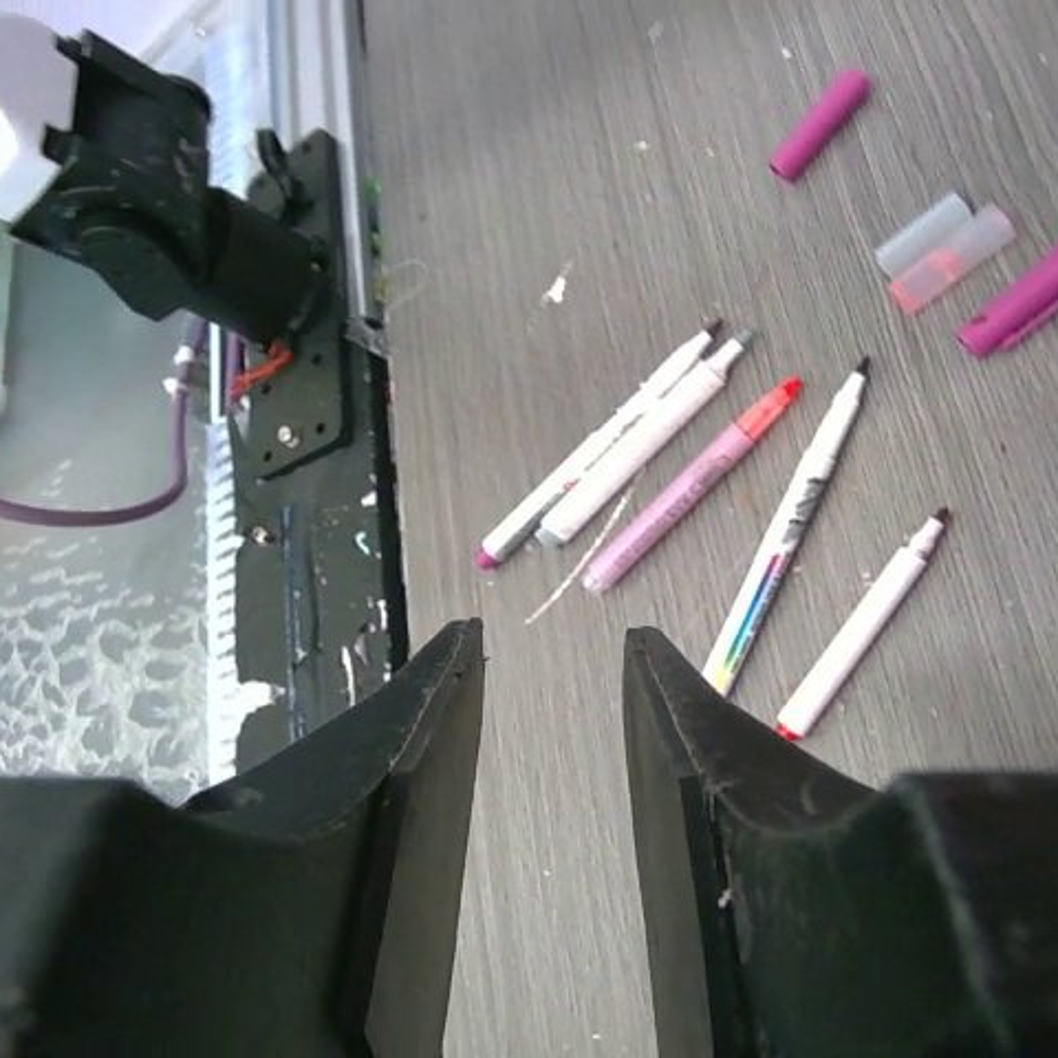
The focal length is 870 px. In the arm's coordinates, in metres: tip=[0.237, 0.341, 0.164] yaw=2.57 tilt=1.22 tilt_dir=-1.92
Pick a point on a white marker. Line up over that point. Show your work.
White marker: at (704, 380)
Where the gripper would land: (802, 711)
Gap right in the picture ≈ -0.025 m
Gap up in the picture ≈ 0.118 m
Picture right, in the arm's axes = (cos(yaw), sin(yaw)) = (cos(2.57), sin(2.57)) = (-0.841, 0.541)
Picture up, in the arm's axes = (-sin(yaw), cos(yaw)) = (-0.541, -0.841)
Move = gap right * picture right + gap up * picture up = -0.025 * (-0.841, 0.541) + 0.118 * (-0.541, -0.841) = (-0.043, -0.113) m
Goal = tip + move = (0.237, 0.341) + (-0.043, -0.113) = (0.194, 0.228) m
Distance to move = sqrt((-0.043)^2 + (-0.113)^2) = 0.121 m
Lined up already (within 0.02 m)? 0.121 >= 0.02, so no
